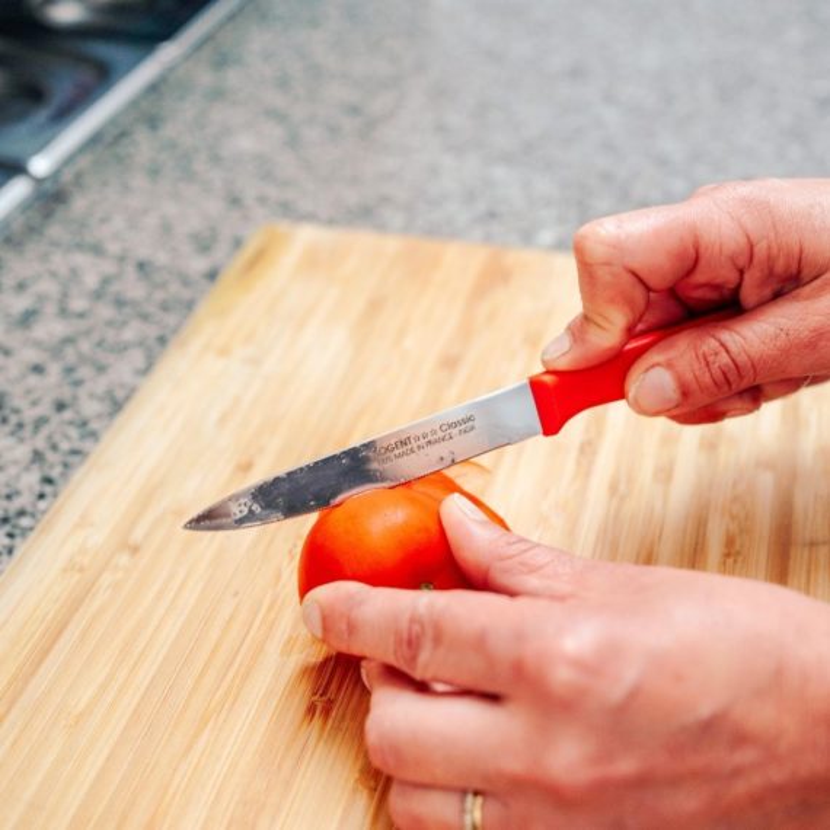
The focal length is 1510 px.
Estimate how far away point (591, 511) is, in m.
0.475
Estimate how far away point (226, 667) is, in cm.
43.4
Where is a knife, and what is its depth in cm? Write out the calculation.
Position in the image: (434, 441)
Endpoints: (190, 529), (731, 315)
Span in pixels = sqrt((731 - 190)**2 + (529 - 315)**2) = 582 px
Physical span ~ 17.0 cm
Depth = focal length * physical span / span in pixels = 1510 * 17.0 / 582 = 44.1 cm
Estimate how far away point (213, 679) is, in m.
0.431
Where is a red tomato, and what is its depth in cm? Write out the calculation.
Position in the image: (386, 539)
Endpoints: (300, 559), (498, 516)
Span in pixels = sqrt((498 - 300)**2 + (559 - 516)**2) = 203 px
Physical span ~ 5.5 cm
Depth = focal length * physical span / span in pixels = 1510 * 5.5 / 203 = 40.9 cm
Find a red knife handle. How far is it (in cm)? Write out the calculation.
Position in the image: (599, 377)
Endpoints: (538, 411), (733, 309)
Span in pixels = sqrt((733 - 538)**2 + (411 - 309)**2) = 220 px
Physical span ~ 6.5 cm
Depth = focal length * physical span / span in pixels = 1510 * 6.5 / 220 = 44.6 cm
